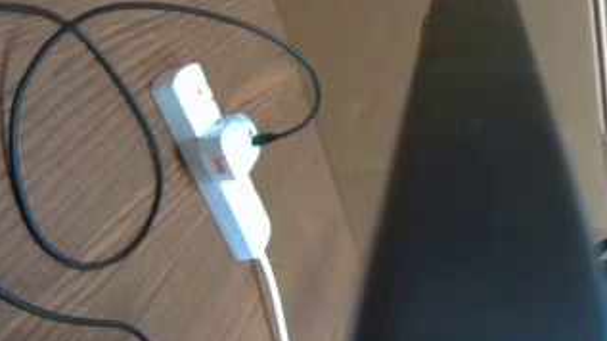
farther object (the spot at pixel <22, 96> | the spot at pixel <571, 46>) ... the spot at pixel <571, 46>
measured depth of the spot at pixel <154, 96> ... 58.9 centimetres
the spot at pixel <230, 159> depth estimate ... 59.7 centimetres
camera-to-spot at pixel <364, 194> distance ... 101.4 centimetres
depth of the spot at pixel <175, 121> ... 59.8 centimetres
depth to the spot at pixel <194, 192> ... 62.3 centimetres
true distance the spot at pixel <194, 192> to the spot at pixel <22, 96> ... 20.9 centimetres
